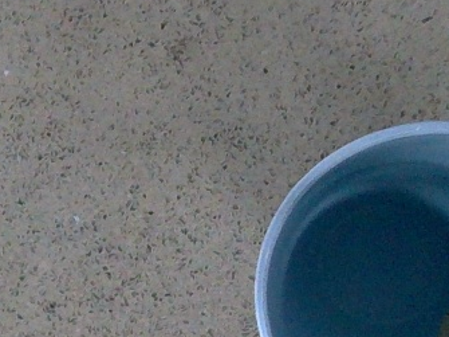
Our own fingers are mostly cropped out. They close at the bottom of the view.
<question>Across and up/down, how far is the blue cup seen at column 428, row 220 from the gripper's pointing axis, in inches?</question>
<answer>right 3.7, then down 1.3</answer>
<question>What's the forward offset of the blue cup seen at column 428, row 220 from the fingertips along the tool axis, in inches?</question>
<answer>3.8</answer>
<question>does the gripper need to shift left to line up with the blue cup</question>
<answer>No.</answer>
